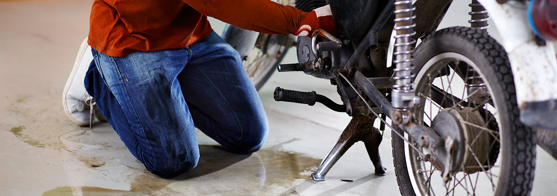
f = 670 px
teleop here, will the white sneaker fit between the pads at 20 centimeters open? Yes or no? yes
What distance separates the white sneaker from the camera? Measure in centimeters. approximately 255 centimeters
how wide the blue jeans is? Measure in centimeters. approximately 42 centimeters
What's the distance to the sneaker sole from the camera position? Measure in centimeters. approximately 256 centimeters
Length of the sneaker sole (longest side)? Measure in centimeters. approximately 32 centimeters
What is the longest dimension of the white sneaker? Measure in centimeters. approximately 34 centimeters
